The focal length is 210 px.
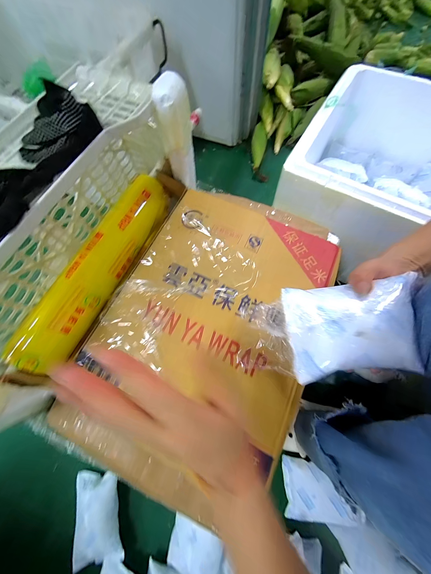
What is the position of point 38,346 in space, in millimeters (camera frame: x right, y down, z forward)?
(-286, 95, 330)

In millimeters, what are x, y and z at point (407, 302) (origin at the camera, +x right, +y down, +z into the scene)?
(220, 18, 235)

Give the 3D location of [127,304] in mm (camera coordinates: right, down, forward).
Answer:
(-148, 29, 344)

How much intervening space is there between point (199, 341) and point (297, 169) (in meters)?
0.401

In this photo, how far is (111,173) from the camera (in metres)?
0.425

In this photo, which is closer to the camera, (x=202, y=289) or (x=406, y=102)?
(x=202, y=289)

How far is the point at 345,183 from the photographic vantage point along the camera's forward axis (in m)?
0.410

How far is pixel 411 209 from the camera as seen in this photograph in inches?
14.89

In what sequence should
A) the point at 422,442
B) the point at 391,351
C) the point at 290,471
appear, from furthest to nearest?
the point at 290,471, the point at 391,351, the point at 422,442

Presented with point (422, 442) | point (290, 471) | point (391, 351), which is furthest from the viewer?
point (290, 471)

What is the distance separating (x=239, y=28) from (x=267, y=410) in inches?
37.05

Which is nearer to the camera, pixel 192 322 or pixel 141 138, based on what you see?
pixel 192 322

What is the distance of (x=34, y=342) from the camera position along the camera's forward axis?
33.0cm

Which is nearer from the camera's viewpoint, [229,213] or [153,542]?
[229,213]

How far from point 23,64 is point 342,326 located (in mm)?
1398

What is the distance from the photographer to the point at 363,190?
401 millimetres

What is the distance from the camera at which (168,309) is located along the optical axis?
0.341 metres

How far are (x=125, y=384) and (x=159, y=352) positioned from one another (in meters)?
0.061

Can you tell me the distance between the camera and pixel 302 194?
460 mm

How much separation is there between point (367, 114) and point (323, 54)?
1.711 ft

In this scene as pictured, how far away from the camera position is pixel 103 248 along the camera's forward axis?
38.8cm

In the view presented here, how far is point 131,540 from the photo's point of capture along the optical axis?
0.453 metres

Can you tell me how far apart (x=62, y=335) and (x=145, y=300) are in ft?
0.500
